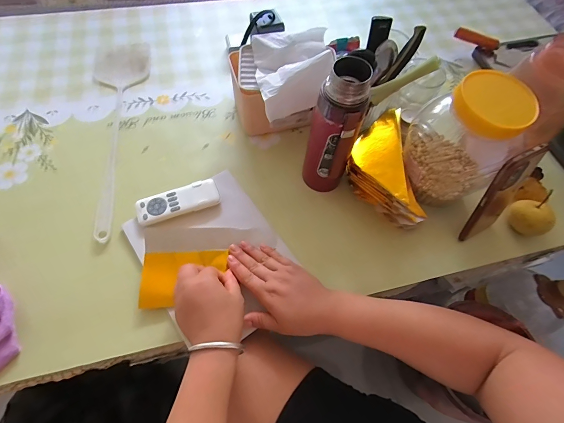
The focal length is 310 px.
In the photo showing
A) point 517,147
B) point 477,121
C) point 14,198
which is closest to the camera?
point 477,121

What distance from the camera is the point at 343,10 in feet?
2.573

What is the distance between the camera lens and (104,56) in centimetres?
65.6

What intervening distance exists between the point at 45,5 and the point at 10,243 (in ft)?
3.240

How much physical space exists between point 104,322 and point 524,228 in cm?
64.2

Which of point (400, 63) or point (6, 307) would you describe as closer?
point (6, 307)

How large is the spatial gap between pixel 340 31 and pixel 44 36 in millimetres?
671

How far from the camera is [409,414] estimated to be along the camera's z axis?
1.523 ft

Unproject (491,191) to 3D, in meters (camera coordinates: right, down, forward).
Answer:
(0.275, -0.026, 0.408)

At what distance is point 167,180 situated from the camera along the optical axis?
529 millimetres

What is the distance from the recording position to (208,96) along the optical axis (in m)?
0.621

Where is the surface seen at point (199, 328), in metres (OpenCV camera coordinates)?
(-0.095, 0.133, 0.354)

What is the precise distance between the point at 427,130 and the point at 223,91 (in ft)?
1.309

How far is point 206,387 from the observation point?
0.318 meters

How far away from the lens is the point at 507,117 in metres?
0.388

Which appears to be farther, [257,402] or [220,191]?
[220,191]

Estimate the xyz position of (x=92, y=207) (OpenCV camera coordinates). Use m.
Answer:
(-0.300, -0.006, 0.490)

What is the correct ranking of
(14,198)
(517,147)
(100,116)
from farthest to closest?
(100,116) → (14,198) → (517,147)

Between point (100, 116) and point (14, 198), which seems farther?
point (100, 116)

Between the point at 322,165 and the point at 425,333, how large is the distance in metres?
0.259

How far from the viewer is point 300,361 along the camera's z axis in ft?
1.453

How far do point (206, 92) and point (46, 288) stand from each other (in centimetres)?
43.7

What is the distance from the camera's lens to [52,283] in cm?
43.4
